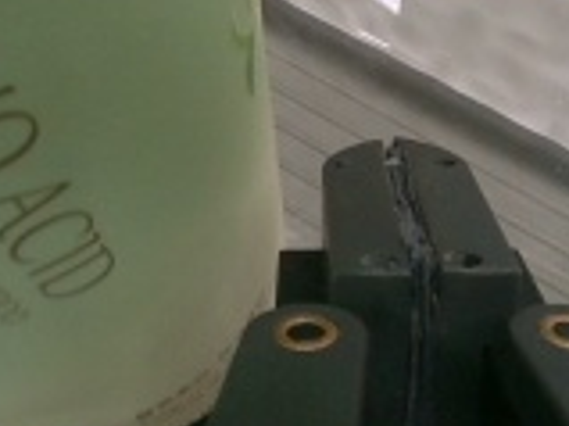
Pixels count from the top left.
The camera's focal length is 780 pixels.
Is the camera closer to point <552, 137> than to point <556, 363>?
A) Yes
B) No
B
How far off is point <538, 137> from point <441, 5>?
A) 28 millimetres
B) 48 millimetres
B
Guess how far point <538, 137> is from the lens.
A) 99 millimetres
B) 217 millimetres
B
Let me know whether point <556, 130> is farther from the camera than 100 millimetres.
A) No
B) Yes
B
